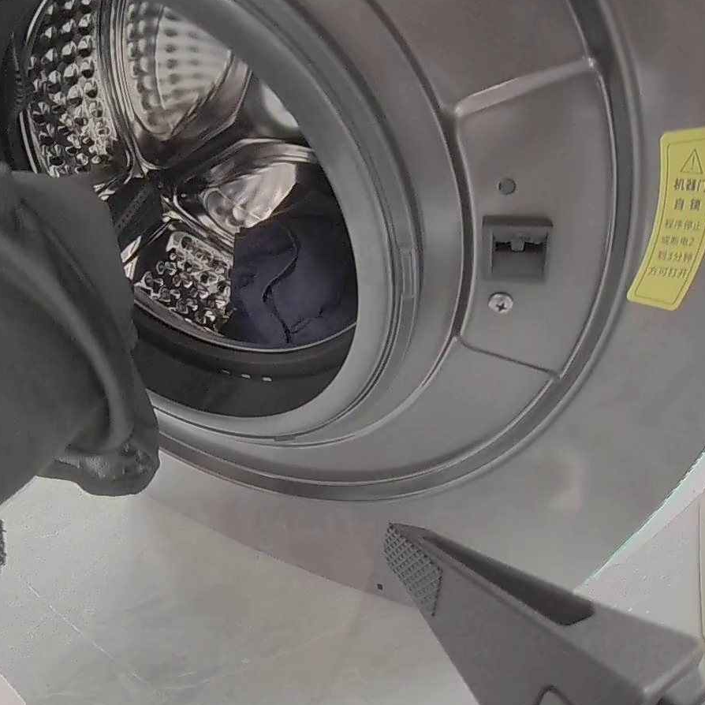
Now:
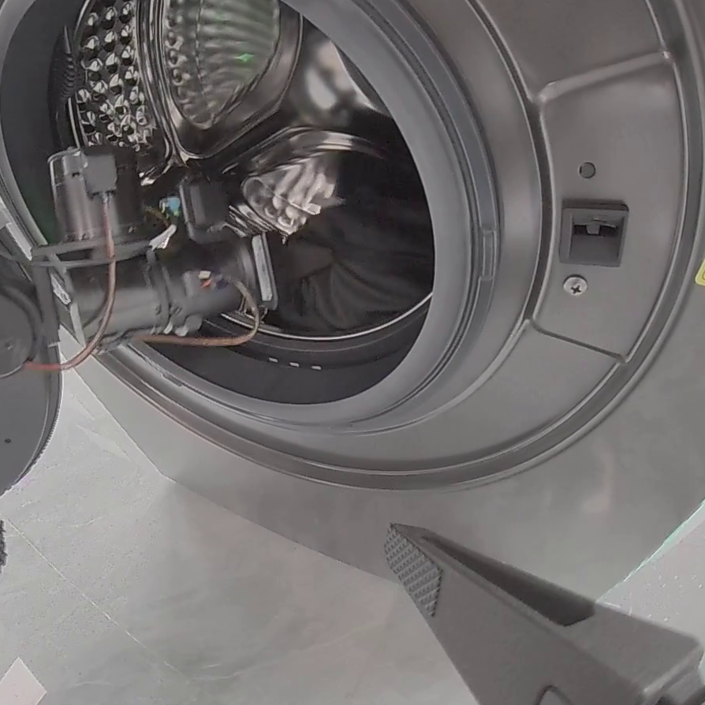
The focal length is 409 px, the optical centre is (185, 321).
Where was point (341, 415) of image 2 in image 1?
[284, 427]
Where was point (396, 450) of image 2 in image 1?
[340, 462]
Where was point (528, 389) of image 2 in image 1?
[462, 405]
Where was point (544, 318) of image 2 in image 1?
[472, 335]
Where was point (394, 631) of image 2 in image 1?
[357, 637]
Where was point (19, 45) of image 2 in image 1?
out of view
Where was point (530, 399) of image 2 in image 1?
[464, 414]
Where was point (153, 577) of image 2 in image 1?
[118, 587]
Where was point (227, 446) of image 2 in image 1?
[182, 457]
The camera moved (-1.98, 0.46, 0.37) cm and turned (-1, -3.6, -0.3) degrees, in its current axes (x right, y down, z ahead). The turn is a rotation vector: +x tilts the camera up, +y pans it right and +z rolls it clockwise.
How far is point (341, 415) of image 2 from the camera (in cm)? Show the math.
Same point in image 1: (284, 427)
Lens distortion: too large to triangulate
Depth ≈ 24.6 cm
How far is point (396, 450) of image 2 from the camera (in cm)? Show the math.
Same point in image 1: (340, 462)
Lens distortion: too large to triangulate
Depth ≈ 23.8 cm
